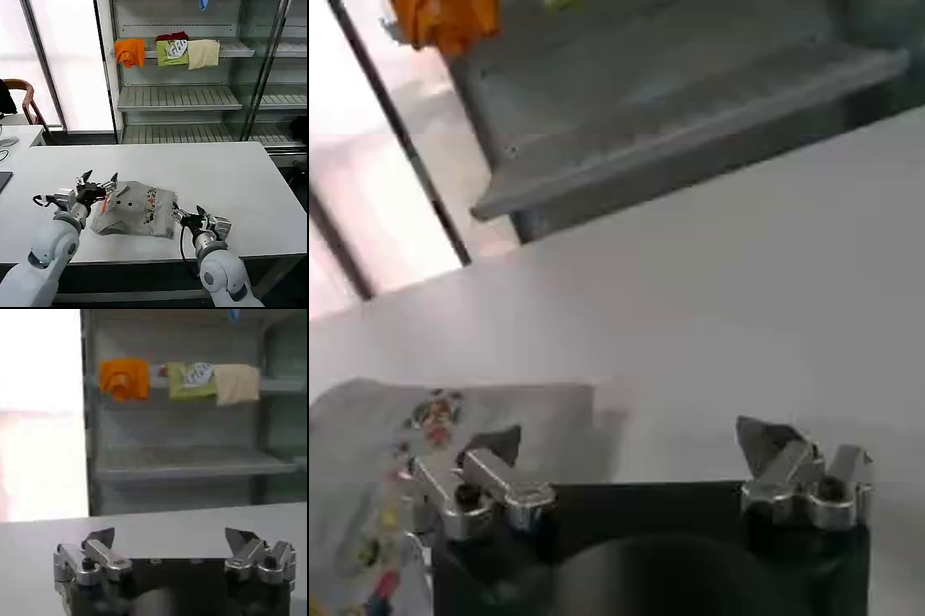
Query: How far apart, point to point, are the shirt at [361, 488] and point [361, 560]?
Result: 6.3 cm
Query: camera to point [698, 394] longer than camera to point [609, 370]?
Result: no
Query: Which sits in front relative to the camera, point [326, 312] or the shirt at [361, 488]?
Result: the shirt at [361, 488]
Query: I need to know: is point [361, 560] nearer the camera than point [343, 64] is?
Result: yes
